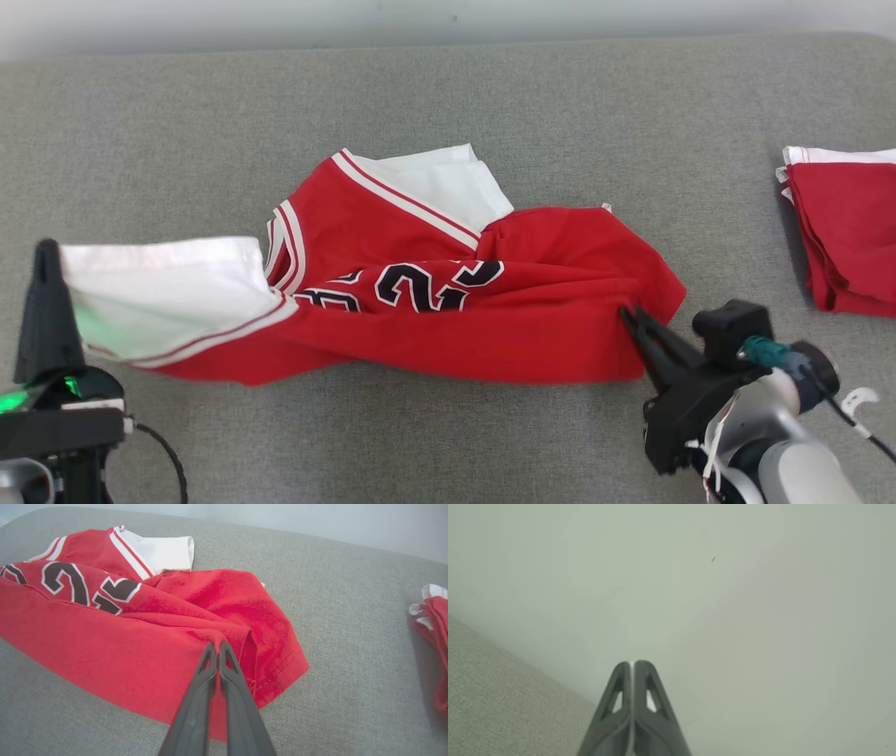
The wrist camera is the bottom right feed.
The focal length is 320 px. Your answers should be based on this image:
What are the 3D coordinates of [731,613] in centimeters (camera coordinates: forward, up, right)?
(56.0, 2.6, 9.9)

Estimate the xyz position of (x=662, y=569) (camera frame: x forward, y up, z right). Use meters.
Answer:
(0.518, 0.095, -0.015)

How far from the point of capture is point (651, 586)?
1.712 ft

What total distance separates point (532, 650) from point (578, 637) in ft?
0.271

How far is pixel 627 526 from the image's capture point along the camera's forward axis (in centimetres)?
49.0

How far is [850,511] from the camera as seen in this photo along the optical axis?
538 millimetres

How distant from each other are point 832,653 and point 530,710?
20.94 inches

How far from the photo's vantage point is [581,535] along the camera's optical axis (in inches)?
18.91

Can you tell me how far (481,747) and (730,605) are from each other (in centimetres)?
42.8

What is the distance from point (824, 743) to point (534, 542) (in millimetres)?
677

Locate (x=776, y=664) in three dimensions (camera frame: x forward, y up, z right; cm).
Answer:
(60.5, -6.5, 18.9)

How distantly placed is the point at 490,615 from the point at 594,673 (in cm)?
19.4

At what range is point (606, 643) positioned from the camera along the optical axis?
20.99 inches

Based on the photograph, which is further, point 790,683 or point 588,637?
point 790,683

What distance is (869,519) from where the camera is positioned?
0.546 meters

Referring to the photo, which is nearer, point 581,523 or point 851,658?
point 581,523

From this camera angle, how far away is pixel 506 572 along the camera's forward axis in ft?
1.547

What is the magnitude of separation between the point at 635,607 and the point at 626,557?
0.080 metres

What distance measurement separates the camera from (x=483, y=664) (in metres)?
0.336

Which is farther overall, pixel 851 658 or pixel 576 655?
pixel 851 658

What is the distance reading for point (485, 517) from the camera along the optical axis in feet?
1.465
